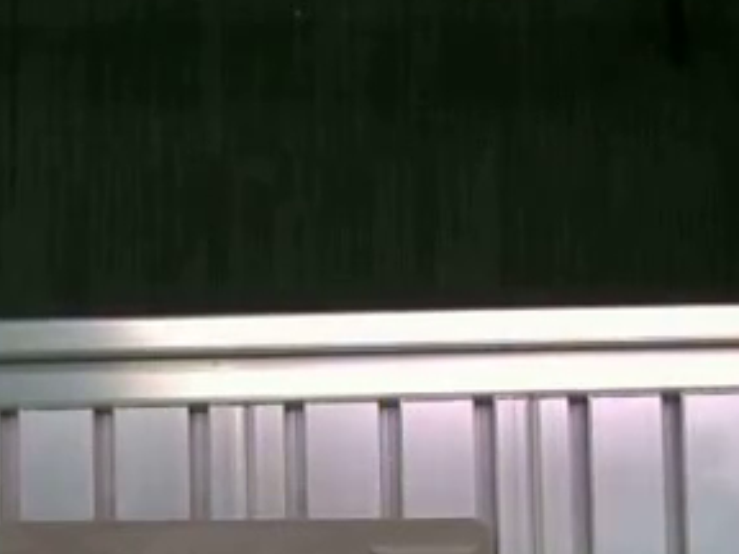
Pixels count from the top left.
Judging from the image, how far is point [175, 203] from point [547, 65]?
Options: 1.09 m | 0.50 m
0.50 m
Judging from the image, how far is point [91, 291] from point [506, 198]?
Options: 1.88 m | 1.00 m | 0.53 m | 0.28 m
0.53 m
Judging from the image, how far is point [142, 503] from point [524, 383]?
Options: 0.29 m | 0.17 m
0.17 m
How far back from the lens is point [91, 291]?
Options: 1.28 m | 0.77 m | 2.14 m
1.28 m
